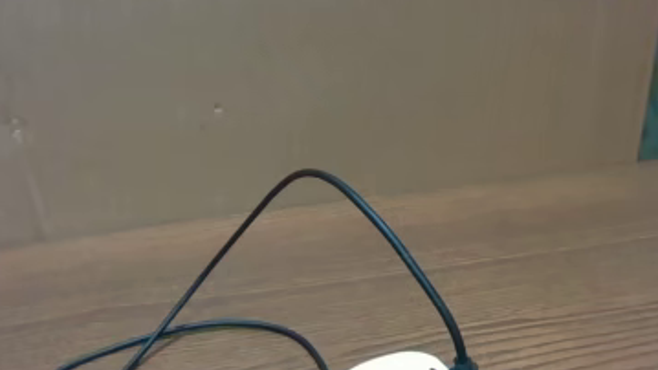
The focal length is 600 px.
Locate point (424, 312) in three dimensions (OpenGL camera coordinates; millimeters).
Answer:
(72, -96, -440)

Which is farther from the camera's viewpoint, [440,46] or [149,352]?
[440,46]

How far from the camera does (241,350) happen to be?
0.41 m

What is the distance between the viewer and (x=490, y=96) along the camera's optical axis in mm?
637

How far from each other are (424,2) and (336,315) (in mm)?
327

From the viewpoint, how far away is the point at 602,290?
0.45 metres

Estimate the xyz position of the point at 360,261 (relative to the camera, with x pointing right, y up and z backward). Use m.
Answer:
(0.028, -0.067, -0.520)

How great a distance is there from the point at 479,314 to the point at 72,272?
35.9 centimetres

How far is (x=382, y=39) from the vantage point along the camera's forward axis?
0.60 m

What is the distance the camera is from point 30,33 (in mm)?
550

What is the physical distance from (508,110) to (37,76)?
47.3 cm

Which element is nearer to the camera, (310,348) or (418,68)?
(310,348)

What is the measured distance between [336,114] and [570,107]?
26.3cm

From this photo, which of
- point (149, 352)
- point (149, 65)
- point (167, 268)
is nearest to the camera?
point (149, 352)

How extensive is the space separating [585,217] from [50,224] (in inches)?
20.95

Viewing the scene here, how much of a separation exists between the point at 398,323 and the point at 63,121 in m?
0.38

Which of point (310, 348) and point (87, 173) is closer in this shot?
point (310, 348)

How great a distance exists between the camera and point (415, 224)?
0.58m

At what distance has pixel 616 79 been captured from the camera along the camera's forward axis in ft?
2.15

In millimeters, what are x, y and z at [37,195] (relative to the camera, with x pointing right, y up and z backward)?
(-290, -11, -596)

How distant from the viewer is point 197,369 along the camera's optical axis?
15.62 inches

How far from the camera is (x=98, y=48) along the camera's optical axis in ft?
1.84

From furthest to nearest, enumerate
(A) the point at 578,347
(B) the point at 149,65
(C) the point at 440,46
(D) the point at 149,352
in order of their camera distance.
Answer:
(C) the point at 440,46 → (B) the point at 149,65 → (D) the point at 149,352 → (A) the point at 578,347
